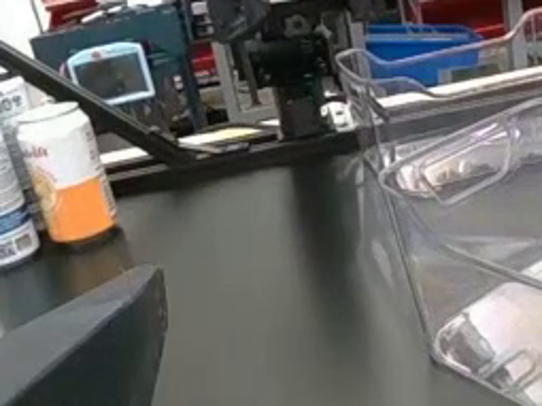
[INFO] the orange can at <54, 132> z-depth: 589 mm
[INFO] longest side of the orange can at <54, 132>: 125 mm
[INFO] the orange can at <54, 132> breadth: 60 mm
